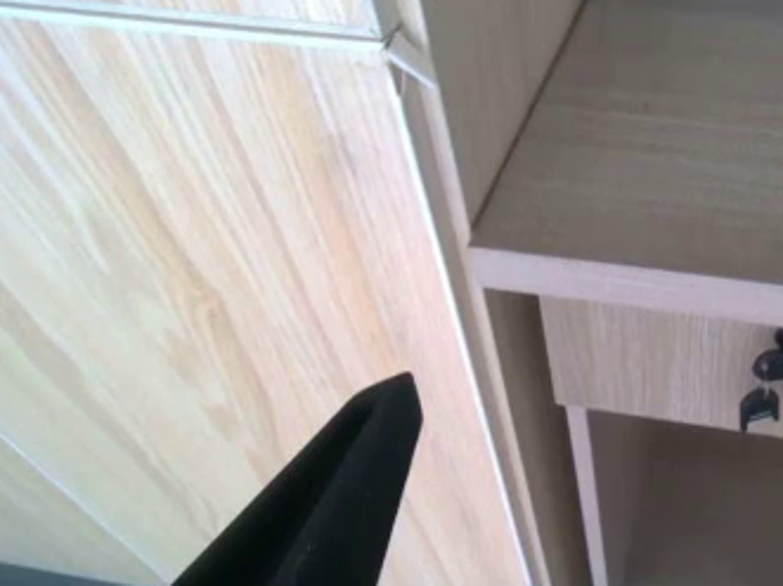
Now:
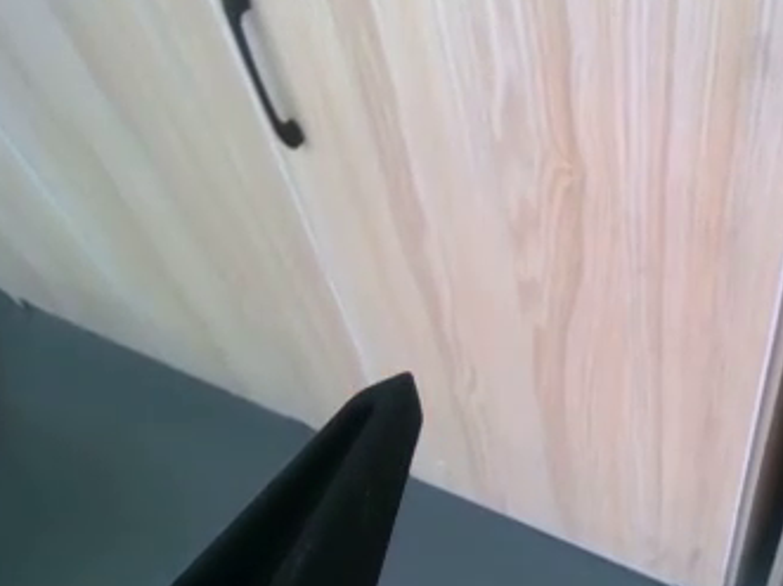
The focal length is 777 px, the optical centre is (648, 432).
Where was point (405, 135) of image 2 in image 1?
[4, 281]
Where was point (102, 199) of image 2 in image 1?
out of view
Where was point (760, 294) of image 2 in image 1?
[455, 389]
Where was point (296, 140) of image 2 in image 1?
out of view
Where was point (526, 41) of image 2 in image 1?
[85, 168]
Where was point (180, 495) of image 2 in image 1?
out of view
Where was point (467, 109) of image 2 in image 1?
[58, 246]
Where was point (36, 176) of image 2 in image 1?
out of view
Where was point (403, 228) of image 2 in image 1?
[54, 374]
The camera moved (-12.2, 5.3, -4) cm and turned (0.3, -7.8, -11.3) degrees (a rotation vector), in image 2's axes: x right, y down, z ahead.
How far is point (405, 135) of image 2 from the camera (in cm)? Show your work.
In image 1: (4, 281)
Lens distortion: too large to triangulate
Depth by eye ≈ 53.9 cm
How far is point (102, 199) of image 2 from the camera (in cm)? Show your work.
In image 1: out of view, so can't triangulate
Depth by eye ≈ 79.1 cm
